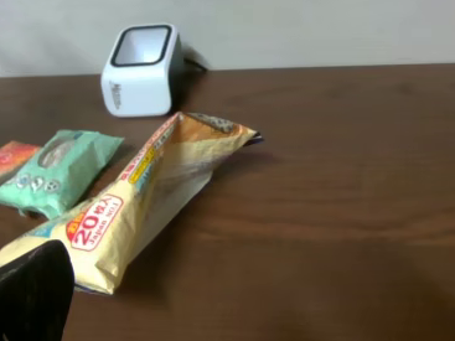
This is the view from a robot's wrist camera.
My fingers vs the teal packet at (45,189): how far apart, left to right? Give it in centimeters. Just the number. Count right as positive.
-20.0
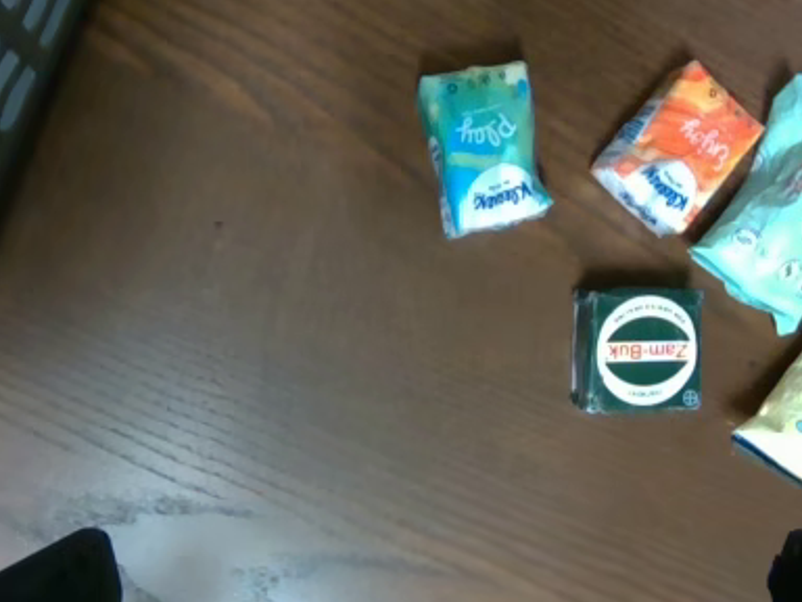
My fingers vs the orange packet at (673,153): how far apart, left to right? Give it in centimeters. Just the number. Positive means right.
11.4
